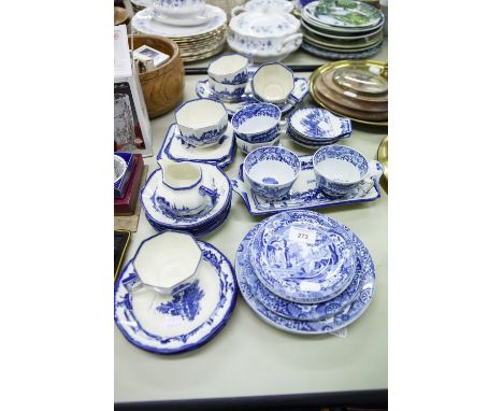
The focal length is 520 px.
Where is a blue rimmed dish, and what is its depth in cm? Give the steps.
Location: (302, 324)
Edge pixels: (239, 285), (371, 299)
Span in the image = √((371 - 239)² + (299 - 285)²) = 133 px
Real span ≈ 21.3 cm
Depth = focal length · real span / span in the image = 520 · 21.3 / 133 = 83.3 cm
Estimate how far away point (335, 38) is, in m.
1.393
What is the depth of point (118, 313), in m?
0.831
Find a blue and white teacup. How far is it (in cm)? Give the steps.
Location: (344, 170)
Edge pixels: (313, 166), (382, 173)
Span in the image = √((382 - 313)² + (173 - 166)²) = 69 px
Real span ≈ 13.9 cm
Depth = focal length · real span / span in the image = 520 · 13.9 / 69 = 104.8 cm
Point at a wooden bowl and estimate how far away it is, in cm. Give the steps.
Location: (161, 76)
Edge pixels: (157, 36), (164, 113)
Span in the image = √((164 - 157)² + (113 - 36)²) = 77 px
Real span ≈ 17.5 cm
Depth = focal length · real span / span in the image = 520 · 17.5 / 77 = 118.2 cm
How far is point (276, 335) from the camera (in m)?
0.842
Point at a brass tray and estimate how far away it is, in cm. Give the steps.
Location: (332, 66)
Edge pixels: (314, 71), (387, 122)
Span in the image = √((387 - 314)² + (122 - 71)²) = 89 px
Real span ≈ 21.9 cm
Depth = focal length · real span / span in the image = 520 · 21.9 / 89 = 128.0 cm
